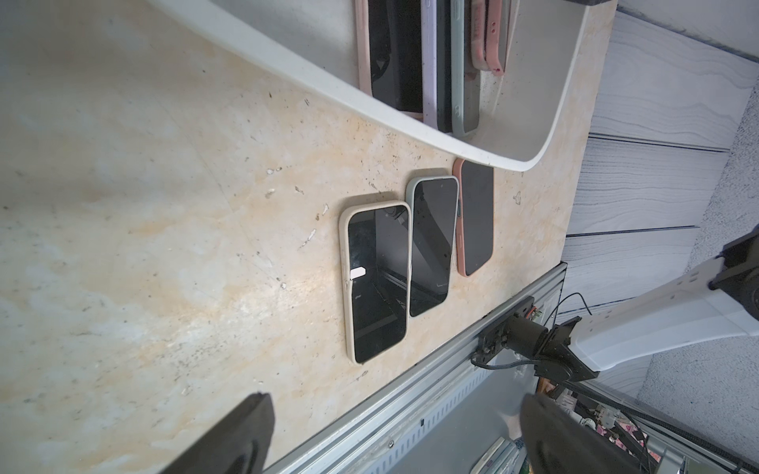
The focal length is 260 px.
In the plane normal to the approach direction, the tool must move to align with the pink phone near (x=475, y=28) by 7.3 centimeters right and 14.2 centimeters up.
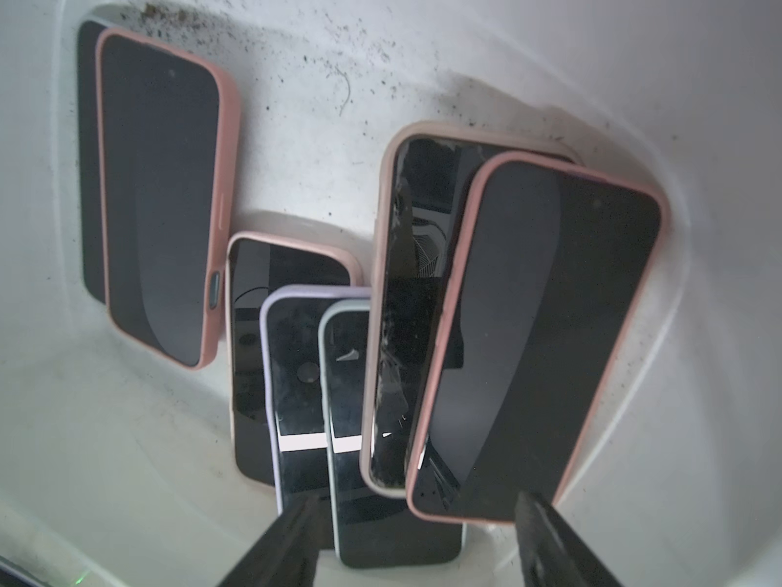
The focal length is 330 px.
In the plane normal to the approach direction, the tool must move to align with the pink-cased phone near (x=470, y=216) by 1.7 centimeters right and 6.2 centimeters up.
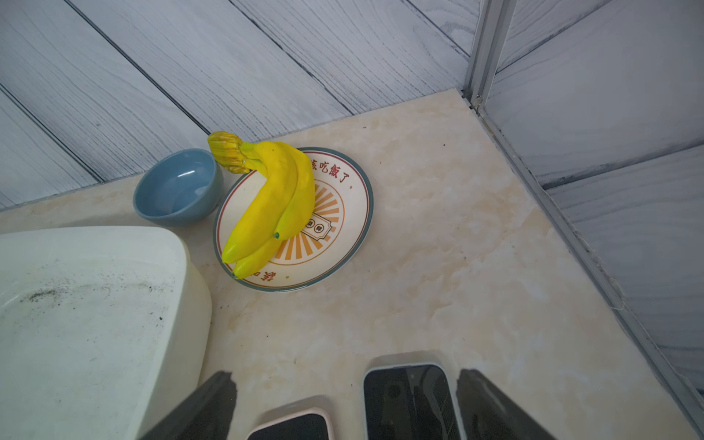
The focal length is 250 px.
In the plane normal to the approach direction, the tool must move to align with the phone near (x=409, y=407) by 4.9 centimeters right and 11.9 centimeters down.
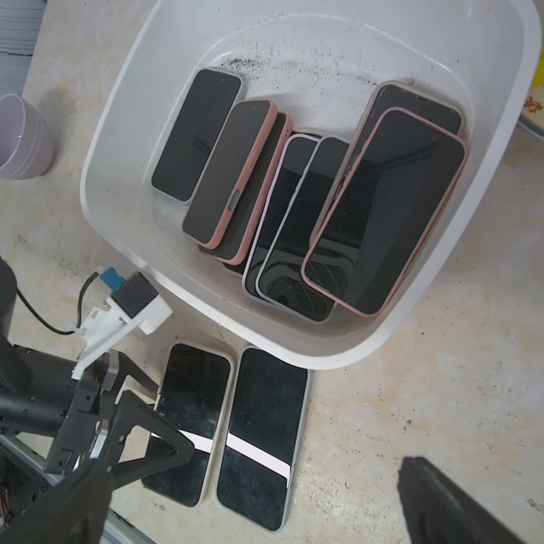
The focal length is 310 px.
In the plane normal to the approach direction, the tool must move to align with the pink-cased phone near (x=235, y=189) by 2.3 centimeters left and 3.1 centimeters up.
